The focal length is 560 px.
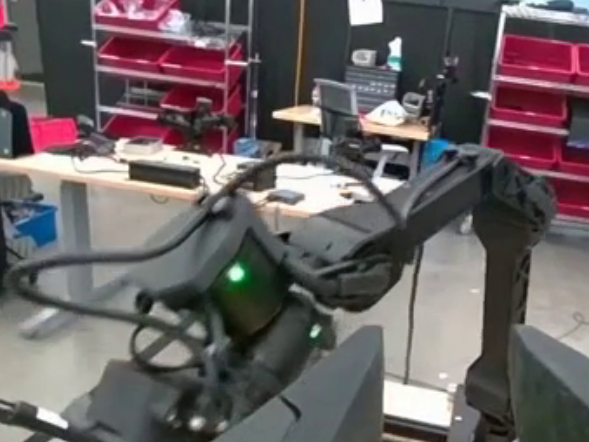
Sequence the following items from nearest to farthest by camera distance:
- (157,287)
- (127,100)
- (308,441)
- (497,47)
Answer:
(308,441) < (157,287) < (497,47) < (127,100)

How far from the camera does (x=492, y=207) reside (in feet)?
1.80

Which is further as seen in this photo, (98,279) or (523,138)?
(523,138)

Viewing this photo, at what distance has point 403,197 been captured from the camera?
0.46 meters

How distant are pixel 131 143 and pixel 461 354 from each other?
182.4cm

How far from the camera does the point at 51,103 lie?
5.56 m

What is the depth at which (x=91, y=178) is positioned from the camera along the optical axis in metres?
2.31

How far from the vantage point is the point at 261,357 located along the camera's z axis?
1.163 feet

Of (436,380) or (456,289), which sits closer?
(436,380)

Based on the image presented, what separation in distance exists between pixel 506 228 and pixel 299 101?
180.87 inches

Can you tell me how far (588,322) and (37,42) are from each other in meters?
5.16

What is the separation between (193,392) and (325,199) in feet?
6.15

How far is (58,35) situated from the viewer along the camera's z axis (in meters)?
5.39

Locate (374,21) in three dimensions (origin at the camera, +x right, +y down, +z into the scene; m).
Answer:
(0.676, -1.641, 4.707)

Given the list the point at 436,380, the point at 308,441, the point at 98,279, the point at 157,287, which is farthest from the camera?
the point at 98,279

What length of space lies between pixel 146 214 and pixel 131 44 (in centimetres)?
174.5

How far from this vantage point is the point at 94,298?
303.3cm

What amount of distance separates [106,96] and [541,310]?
411.2 cm

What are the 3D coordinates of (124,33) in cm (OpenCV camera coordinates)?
(-136.7, -153.7, 508.0)

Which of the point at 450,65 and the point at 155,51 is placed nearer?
the point at 450,65

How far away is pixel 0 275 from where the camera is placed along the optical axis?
300.4 cm

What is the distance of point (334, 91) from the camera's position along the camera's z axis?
3.54m

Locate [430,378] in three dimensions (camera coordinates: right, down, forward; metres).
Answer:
(0.620, 0.721, 2.478)
